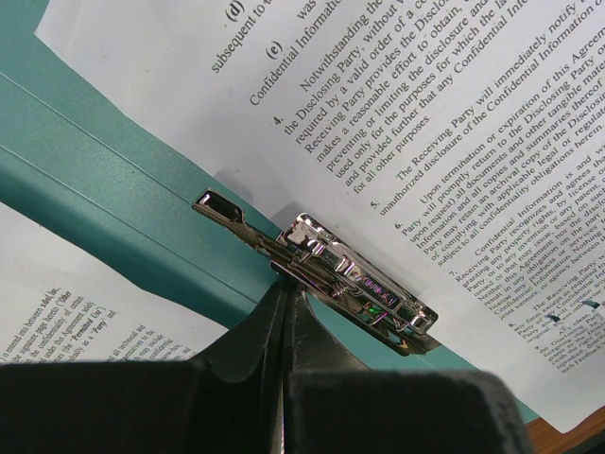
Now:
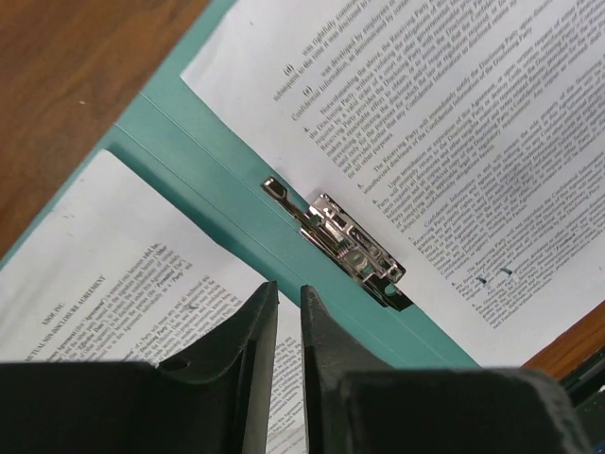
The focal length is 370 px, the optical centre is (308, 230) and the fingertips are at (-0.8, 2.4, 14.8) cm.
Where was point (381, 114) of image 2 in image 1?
[410, 85]
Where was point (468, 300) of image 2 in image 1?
[530, 342]
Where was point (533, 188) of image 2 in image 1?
out of view
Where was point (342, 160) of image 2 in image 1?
[344, 166]
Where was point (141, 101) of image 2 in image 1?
out of view
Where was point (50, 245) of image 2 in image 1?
out of view
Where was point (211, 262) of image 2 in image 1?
[141, 308]
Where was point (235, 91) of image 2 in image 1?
[138, 58]
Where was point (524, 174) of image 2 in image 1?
out of view
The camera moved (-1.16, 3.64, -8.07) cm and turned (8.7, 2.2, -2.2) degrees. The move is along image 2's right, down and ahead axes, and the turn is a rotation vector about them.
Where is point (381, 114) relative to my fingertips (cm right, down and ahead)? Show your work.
Match in image 1: (410, 85)
Lens distortion: small
Without the rotation = (410, 85) rotated by (-8.7, -2.2, 2.2) degrees = (395, 151)
Disparity in y = 151 - 114 = 37 px
Pixels from centre = 151 - 230 = -79 px
Depth = (focal length * move down - pixels from centre * move ahead) / disparity = (370 * 3.64 - (-79) * (-8.07)) / 37 = (1346.8 - 637.53) / 37 = 709.27 / 37 = 19.2 cm
Right of the camera = (x - centre x) * depth / focal length = (381 - 308) * 19.2 / 370 = 3.8 cm
Down from the camera = (y - centre y) * depth / focal length = (114 - 230) * 19.2 / 370 = -6.0 cm
Offset = (right, down, depth) - fingertips = (3.8, -6.0, 19.2) - (-0.8, 2.4, 14.8) = (4.6, -8.4, 4.4) cm
Between the fingers? no
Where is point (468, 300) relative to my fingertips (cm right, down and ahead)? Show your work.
Match in image 1: (530, 342)
Lens distortion: small
Without the rotation = (530, 342) rotated by (-8.7, -2.2, 2.2) degrees = (518, 412)
Disparity in y = 412 - 300 = 112 px
Pixels from centre = 412 - 230 = 182 px
Depth = (focal length * move down - pixels from centre * move ahead) / disparity = (370 * 3.64 - 182 * (-8.07)) / 112 = (1346.8 - (-1468.74)) / 112 = 2815.54 / 112 = 25.1 cm
Right of the camera = (x - centre x) * depth / focal length = (468 - 308) * 25.1 / 370 = 10.9 cm
Down from the camera = (y - centre y) * depth / focal length = (300 - 230) * 25.1 / 370 = 4.7 cm
Offset = (right, down, depth) - fingertips = (10.9, 4.7, 25.1) - (-0.8, 2.4, 14.8) = (11.7, 2.3, 10.3) cm
Between the fingers? no
